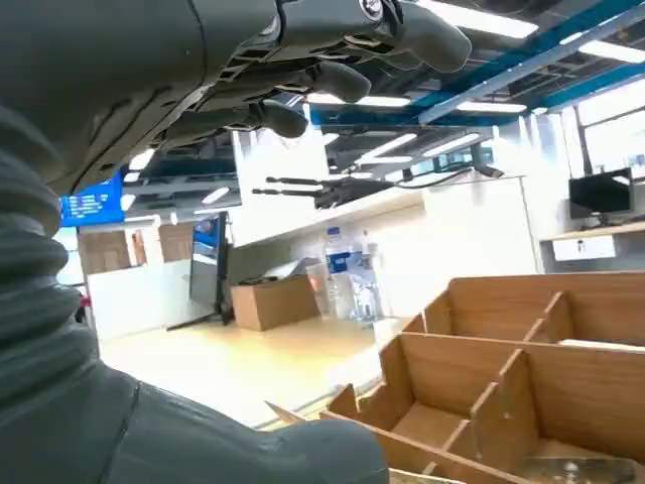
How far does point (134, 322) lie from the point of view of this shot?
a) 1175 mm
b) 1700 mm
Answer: b
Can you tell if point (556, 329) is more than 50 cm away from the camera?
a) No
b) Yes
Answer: a
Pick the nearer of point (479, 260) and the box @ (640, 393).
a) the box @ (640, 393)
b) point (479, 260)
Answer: a
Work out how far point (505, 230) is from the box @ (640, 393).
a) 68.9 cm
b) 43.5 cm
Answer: b
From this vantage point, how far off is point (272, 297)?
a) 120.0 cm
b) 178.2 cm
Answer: a
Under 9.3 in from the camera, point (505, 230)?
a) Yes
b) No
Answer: b
